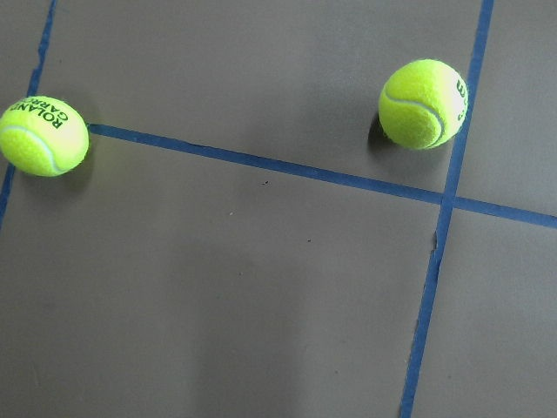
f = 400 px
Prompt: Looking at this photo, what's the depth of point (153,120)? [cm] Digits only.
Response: 37.6

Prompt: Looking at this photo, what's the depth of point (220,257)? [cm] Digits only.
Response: 36.2

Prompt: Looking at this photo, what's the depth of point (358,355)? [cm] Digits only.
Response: 34.6

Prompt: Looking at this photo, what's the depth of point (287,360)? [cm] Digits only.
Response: 35.1

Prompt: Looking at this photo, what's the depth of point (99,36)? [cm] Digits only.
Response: 38.6

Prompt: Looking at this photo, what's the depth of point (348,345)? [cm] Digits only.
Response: 34.7

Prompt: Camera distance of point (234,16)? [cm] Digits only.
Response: 37.6

